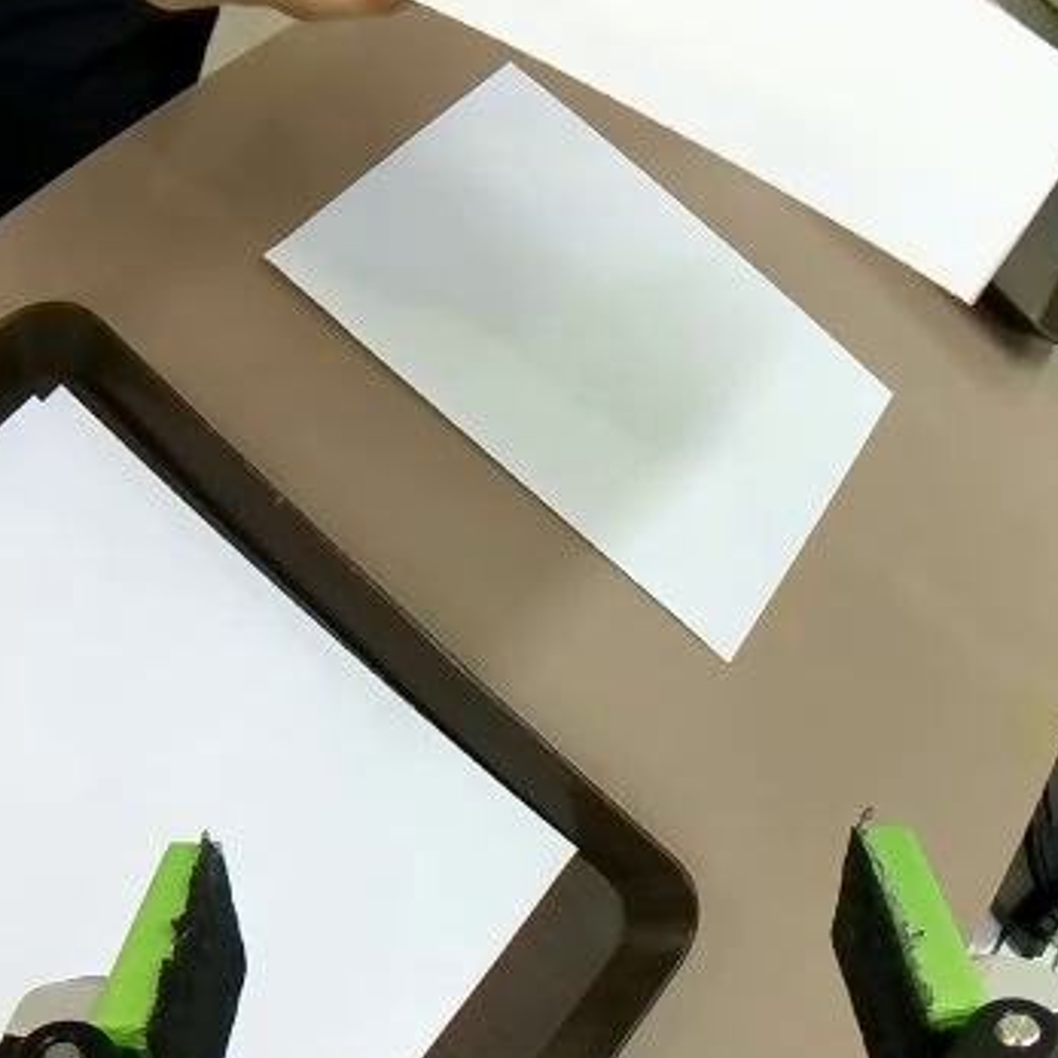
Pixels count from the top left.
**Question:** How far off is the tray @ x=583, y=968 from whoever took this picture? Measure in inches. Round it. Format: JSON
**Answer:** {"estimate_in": 17}

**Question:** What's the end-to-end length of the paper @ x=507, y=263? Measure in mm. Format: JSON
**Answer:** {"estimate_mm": 291}

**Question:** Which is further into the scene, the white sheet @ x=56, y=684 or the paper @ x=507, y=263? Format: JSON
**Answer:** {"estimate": "paper"}

